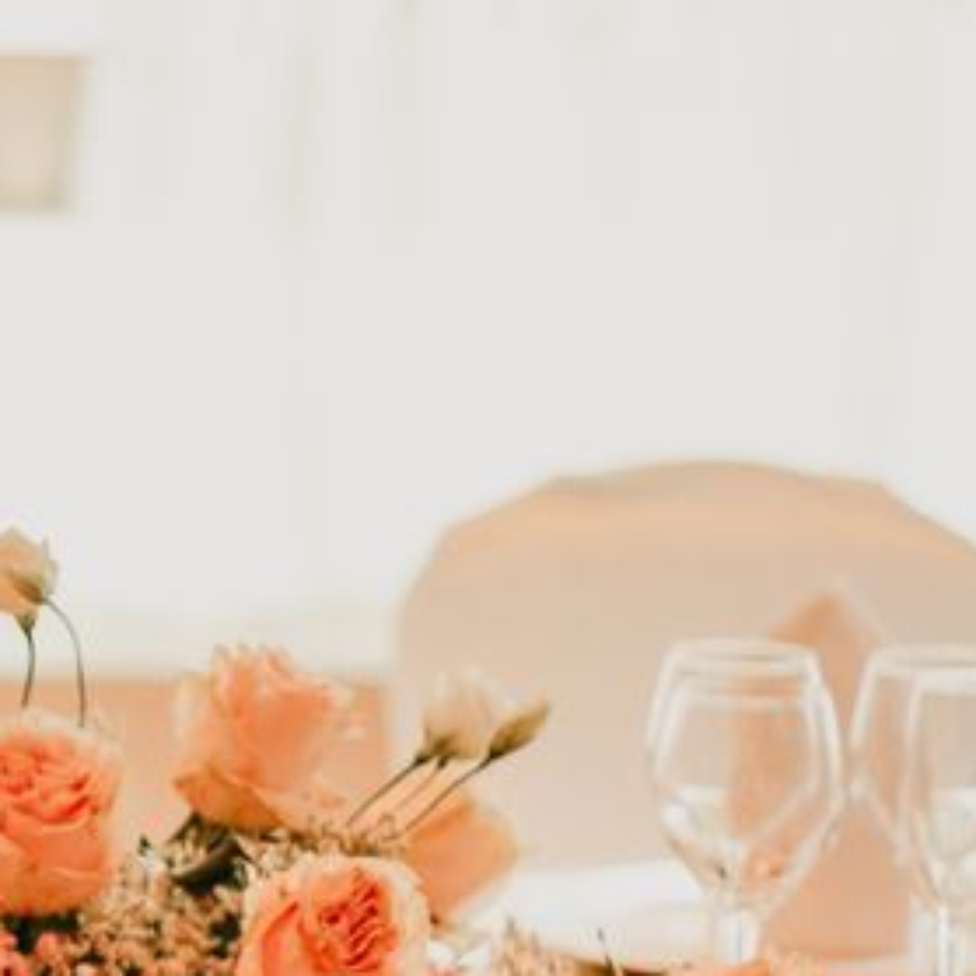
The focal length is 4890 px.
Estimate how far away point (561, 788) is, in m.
3.006
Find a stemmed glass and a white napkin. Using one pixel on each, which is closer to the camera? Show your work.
Stemmed glass: pixel (946, 813), depth: about 214.0 cm
White napkin: pixel (858, 844), depth: about 238.5 cm
Depths: 214.0 < 238.5
Closer: stemmed glass
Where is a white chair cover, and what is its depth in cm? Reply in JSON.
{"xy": [659, 589], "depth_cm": 308.5}
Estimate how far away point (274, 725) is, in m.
1.794
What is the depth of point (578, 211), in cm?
401.1
